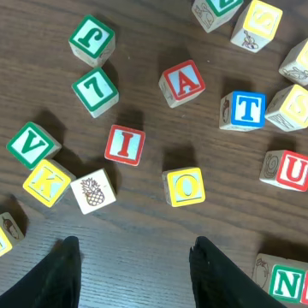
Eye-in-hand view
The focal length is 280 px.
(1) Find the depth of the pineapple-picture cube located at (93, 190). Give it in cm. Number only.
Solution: 23.0
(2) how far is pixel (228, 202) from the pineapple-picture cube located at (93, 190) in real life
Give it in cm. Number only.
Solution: 13.1
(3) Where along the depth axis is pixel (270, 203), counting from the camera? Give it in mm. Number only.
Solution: 281
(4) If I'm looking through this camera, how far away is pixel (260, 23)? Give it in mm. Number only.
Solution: 254
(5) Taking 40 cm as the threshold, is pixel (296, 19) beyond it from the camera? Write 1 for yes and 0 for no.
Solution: 0
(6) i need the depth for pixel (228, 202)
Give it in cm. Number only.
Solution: 27.6
